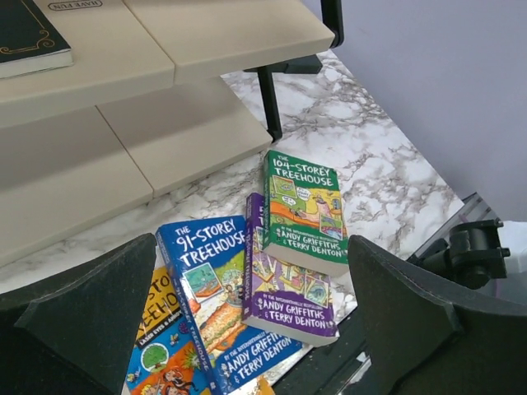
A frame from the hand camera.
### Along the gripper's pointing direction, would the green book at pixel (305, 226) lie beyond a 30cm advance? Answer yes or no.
No

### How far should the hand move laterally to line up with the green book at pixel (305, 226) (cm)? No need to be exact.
right: 6

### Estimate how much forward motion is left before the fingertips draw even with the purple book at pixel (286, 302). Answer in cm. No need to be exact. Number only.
8

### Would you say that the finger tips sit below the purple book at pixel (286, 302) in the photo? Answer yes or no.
No

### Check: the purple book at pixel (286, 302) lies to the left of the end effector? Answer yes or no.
No

